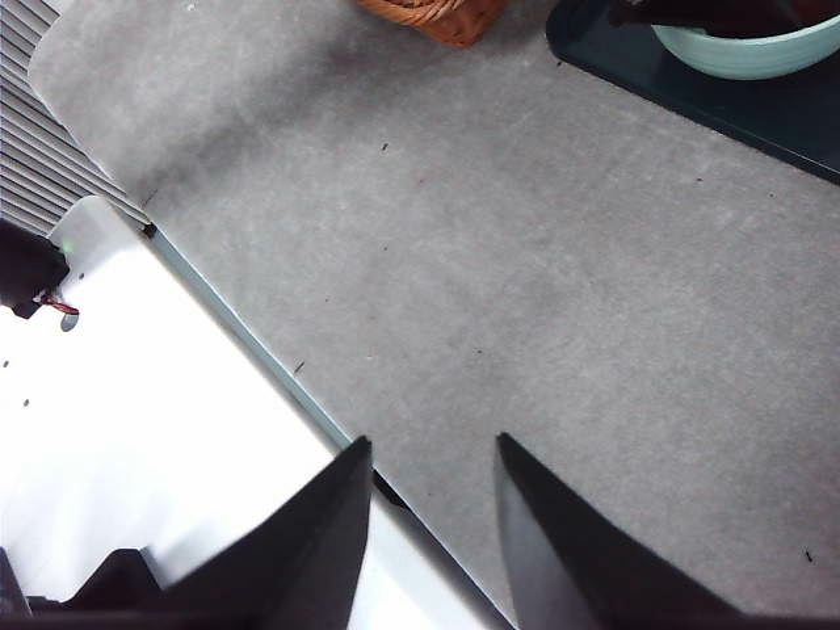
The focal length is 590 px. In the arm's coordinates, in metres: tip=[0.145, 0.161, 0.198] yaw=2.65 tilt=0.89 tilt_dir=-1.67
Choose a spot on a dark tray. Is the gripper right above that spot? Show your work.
Dark tray: at (785, 117)
Where the gripper would land: (594, 528)
Gap right in the picture ≈ 0.115 m
Gap up in the picture ≈ 0.190 m
Picture right, in the arm's axes = (cos(yaw), sin(yaw)) = (cos(2.65), sin(2.65)) = (-0.882, 0.472)
Picture up, in the arm's axes = (-sin(yaw), cos(yaw)) = (-0.472, -0.882)
Move = gap right × picture right + gap up × picture up = 0.115 × (-0.882, 0.472) + 0.190 × (-0.472, -0.882) = (-0.191, -0.113) m
Goal = tip + move = (0.145, 0.161) + (-0.191, -0.113) = (-0.046, 0.048) m
Distance to move = √((-0.191)² + (-0.113)²) = 0.222 m
Lined up (within 0.02 m)? 0.222 ≥ 0.02, so no
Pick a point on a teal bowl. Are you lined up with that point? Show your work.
Teal bowl: at (759, 58)
Where the gripper would land: (594, 528)
Gap right in the picture ≈ 0.102 m
Gap up in the picture ≈ 0.192 m
Picture right, in the arm's axes = (cos(yaw), sin(yaw)) = (cos(2.65), sin(2.65)) = (-0.882, 0.472)
Picture up, in the arm's axes = (-sin(yaw), cos(yaw)) = (-0.472, -0.882)
Move = gap right × picture right + gap up × picture up = 0.102 × (-0.882, 0.472) + 0.192 × (-0.472, -0.882) = (-0.181, -0.121) m
Goal = tip + move = (0.145, 0.161) + (-0.181, -0.121) = (-0.036, 0.040) m
Distance to move = √((-0.181)² + (-0.121)²) = 0.218 m
Lined up (within 0.02 m)? 0.218 ≥ 0.02, so no
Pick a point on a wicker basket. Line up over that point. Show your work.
Wicker basket: at (456, 22)
Where the gripper would land: (594, 528)
Gap right in the picture ≈ -0.045 m
Gap up in the picture ≈ 0.294 m
Picture right, in the arm's axes = (cos(yaw), sin(yaw)) = (cos(2.65), sin(2.65)) = (-0.882, 0.472)
Picture up, in the arm's axes = (-sin(yaw), cos(yaw)) = (-0.472, -0.882)
Move = gap right × picture right + gap up × picture up = -0.045 × (-0.882, 0.472) + 0.294 × (-0.472, -0.882) = (-0.099, -0.281) m
Goal = tip + move = (0.145, 0.161) + (-0.099, -0.281) = (0.046, -0.120) m
Distance to move = √((-0.099)² + (-0.281)²) = 0.298 m
Already lined up (within 0.02 m)? 0.298 ≥ 0.02, so no
